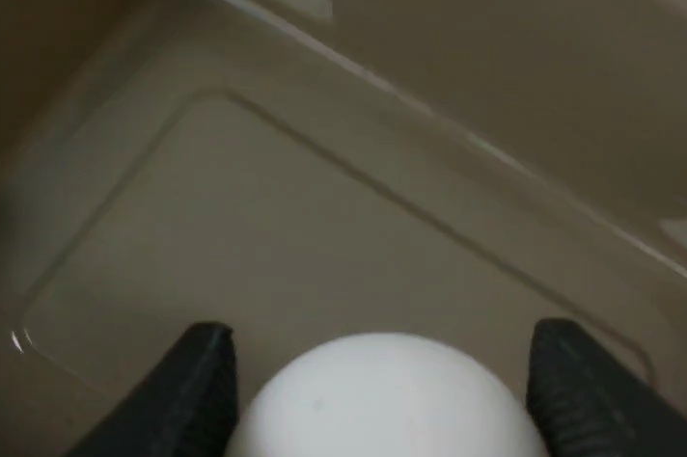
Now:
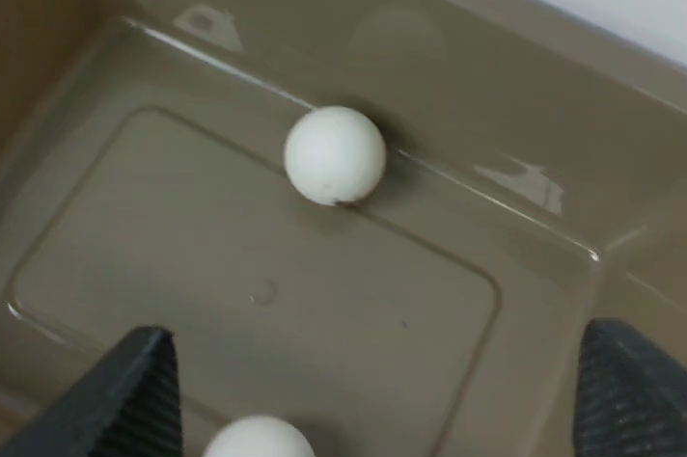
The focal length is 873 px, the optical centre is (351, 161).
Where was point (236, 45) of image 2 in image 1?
[328, 17]
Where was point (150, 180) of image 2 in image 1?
[210, 186]
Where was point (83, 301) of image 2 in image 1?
[116, 343]
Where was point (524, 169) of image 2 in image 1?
out of view
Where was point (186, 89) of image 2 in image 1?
[262, 68]
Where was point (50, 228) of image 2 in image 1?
[77, 240]
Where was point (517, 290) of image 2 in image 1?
[670, 370]
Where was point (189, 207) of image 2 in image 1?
[259, 226]
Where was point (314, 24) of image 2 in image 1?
[449, 3]
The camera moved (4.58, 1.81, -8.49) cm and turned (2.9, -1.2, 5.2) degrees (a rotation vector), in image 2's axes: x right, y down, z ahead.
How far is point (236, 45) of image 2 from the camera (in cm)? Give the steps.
Match in image 1: (328, 17)
Lens distortion: small
Corrected for the turn = (328, 17) rotated by (-2.9, 1.2, -5.2) degrees = (336, 64)
Parallax in x = 336 − 236 = 100 px
Pixels from centre = 336 − 351 = -15 px
Depth = (focal length × move right − pixels from centre × move ahead) ÷ parallax = (873 × 4.58 − (-15) × (-8.49)) ÷ 100 = (3998.34 − 127.35) ÷ 100 = 3870.99 ÷ 100 = 38.7 cm
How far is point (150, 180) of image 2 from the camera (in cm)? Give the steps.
Match in image 1: (210, 186)
Lens distortion: small
Corrected for the turn = (210, 186) rotated by (-2.9, 1.2, -5.2) degrees = (233, 242)
Parallax in x = 233 − 150 = 83 px
Pixels from centre = 233 − 351 = -118 px
Depth = (focal length × move right − pixels from centre × move ahead) ÷ parallax = (873 × 4.58 − (-118) × (-8.49)) ÷ 83 = (3998.34 − 1001.82) ÷ 83 = 2996.52 ÷ 83 = 36.1 cm
